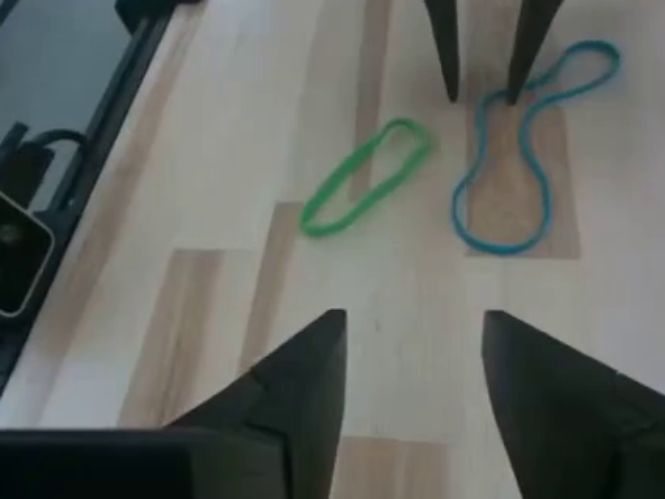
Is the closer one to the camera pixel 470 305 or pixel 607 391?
pixel 607 391

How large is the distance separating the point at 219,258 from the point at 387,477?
11.5cm

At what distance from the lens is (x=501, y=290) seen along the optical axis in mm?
199

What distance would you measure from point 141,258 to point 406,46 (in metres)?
0.179

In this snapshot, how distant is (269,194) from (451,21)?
4.55 inches

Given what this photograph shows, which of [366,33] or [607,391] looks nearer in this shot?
[607,391]

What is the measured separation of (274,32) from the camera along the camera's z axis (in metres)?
0.305

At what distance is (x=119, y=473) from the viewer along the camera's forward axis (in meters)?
0.038

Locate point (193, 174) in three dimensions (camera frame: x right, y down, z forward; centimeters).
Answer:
(-6.9, -3.8, 25.8)

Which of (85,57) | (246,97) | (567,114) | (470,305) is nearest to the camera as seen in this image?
(470,305)

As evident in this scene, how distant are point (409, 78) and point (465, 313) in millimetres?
135

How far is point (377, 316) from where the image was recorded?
0.203m

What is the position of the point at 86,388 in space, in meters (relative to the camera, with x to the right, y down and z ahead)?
(-0.098, 0.056, 0.210)

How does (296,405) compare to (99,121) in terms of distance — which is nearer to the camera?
(296,405)

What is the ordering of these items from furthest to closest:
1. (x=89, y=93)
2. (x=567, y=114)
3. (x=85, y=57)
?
(x=85, y=57) > (x=89, y=93) > (x=567, y=114)

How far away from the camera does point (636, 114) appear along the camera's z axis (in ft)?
0.753

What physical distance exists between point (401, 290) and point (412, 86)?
117mm

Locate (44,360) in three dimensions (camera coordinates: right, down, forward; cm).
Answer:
(-11.9, 4.6, 22.0)

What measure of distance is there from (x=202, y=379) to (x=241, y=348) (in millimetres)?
19

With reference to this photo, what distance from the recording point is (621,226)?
0.666ft

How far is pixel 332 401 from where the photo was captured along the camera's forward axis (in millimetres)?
87

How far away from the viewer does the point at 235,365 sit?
0.668 ft

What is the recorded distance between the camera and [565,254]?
202mm
